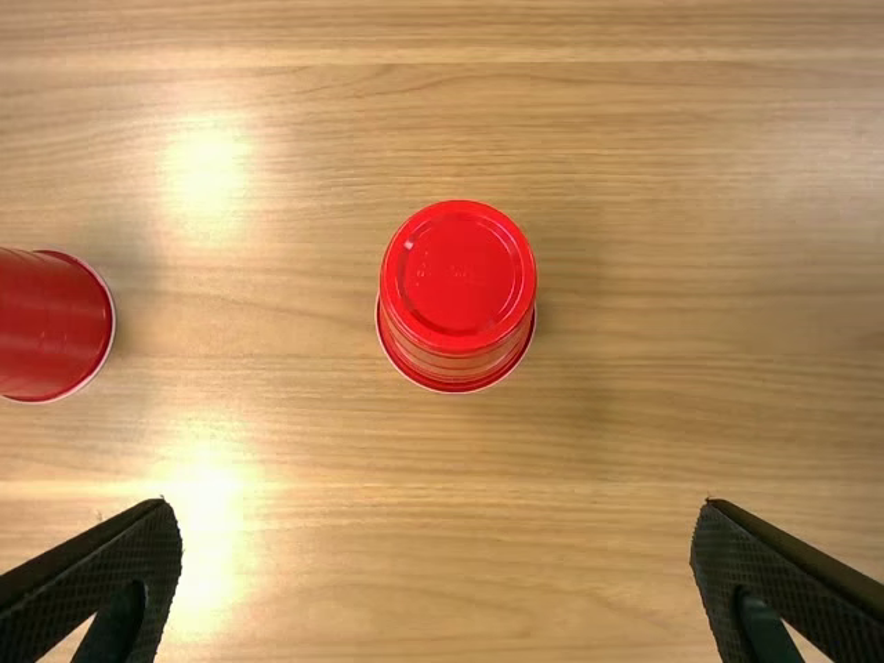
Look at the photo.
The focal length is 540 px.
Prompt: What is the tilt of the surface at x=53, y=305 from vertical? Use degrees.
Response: About 8 deg.

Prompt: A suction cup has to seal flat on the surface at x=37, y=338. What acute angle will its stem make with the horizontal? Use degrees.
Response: About 8 deg.

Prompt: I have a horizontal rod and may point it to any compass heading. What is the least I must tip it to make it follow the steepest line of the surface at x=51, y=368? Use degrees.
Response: About 79 deg.

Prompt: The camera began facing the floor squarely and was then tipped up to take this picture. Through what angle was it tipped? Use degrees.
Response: About 6 deg.

